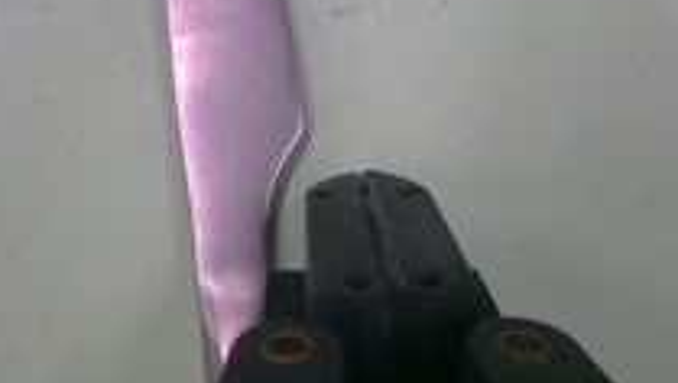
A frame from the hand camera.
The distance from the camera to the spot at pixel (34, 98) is 123 mm.
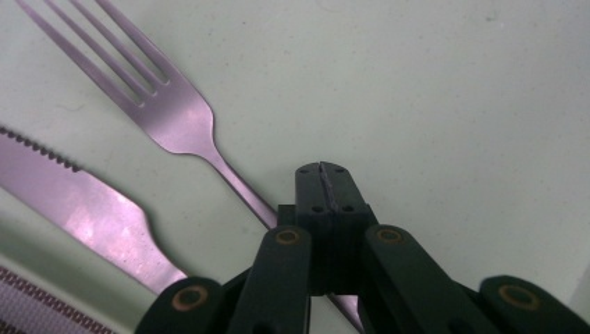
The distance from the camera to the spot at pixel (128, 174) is 111 mm.
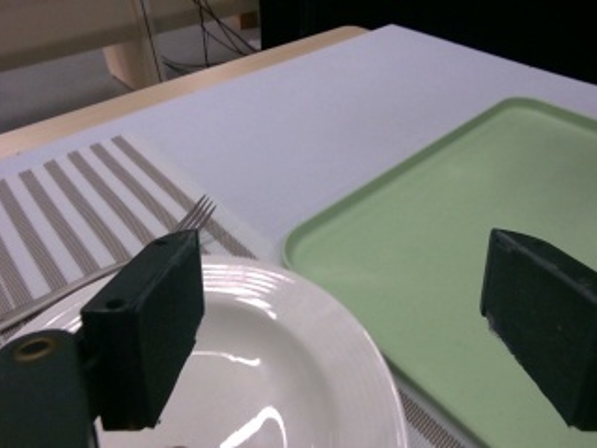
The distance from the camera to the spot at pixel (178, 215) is 348 mm.
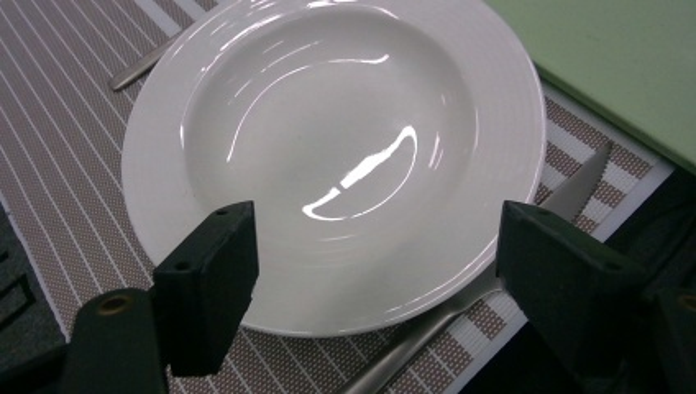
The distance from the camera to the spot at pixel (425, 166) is 192 mm.
